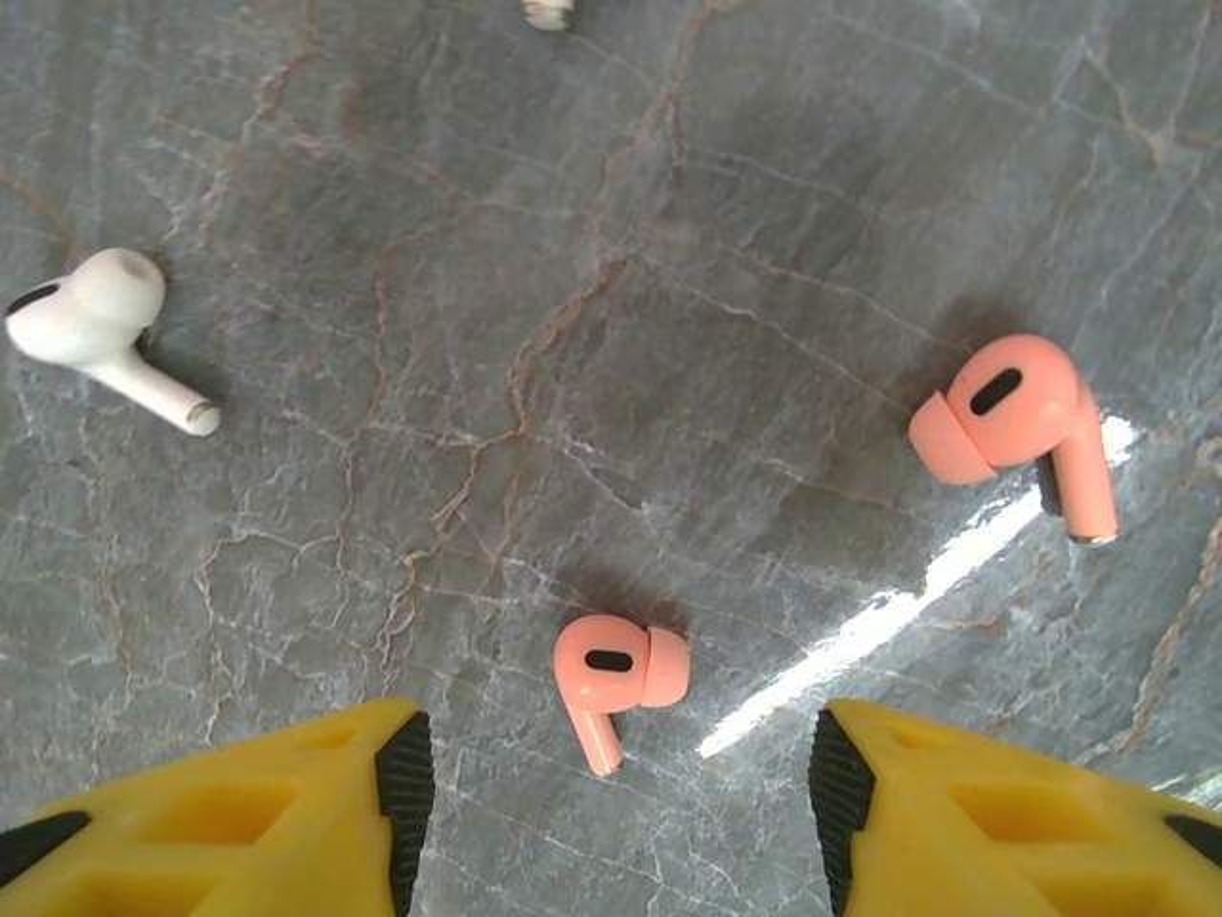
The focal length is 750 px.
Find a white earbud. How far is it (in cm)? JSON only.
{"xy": [96, 325], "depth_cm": 11.3}
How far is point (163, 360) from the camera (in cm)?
12.6
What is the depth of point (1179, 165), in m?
0.091
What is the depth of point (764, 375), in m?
0.109
